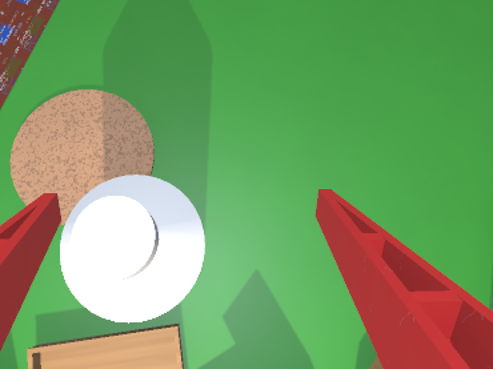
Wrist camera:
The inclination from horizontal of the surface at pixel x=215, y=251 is 0 deg.
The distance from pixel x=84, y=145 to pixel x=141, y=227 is 16.5 cm.
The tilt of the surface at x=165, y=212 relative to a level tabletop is 54 deg.
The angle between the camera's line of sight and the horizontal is 76 deg.
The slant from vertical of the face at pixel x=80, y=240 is 90 deg.
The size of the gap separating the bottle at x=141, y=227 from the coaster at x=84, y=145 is 0.4 cm.
